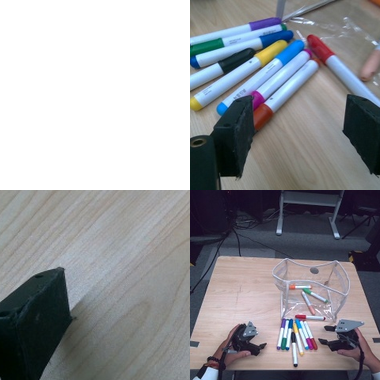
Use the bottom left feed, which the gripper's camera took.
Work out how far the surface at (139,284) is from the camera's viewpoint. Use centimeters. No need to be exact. Roughly 10 centimeters
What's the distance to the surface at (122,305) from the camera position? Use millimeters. Roughly 102 millimeters
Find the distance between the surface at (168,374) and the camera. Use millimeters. Roughly 86 millimeters
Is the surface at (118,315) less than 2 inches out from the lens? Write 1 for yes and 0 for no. 0
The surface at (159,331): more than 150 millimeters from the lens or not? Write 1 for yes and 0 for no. 0
